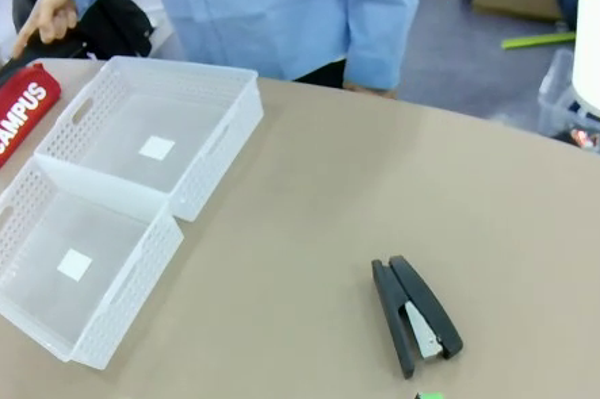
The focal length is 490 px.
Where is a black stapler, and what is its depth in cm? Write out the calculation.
Pixel: (406, 298)
Endpoints: (387, 320), (439, 304)
Size in pixels = √((439 − 387)² + (320 − 304)²) = 54 px
Actual size ≈ 5.3 cm
Depth = focal length × actual size ÷ size in pixels = 490 × 5.3 ÷ 54 = 48.1 cm
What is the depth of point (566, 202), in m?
0.49
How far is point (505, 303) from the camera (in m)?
0.46
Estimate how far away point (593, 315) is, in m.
0.42
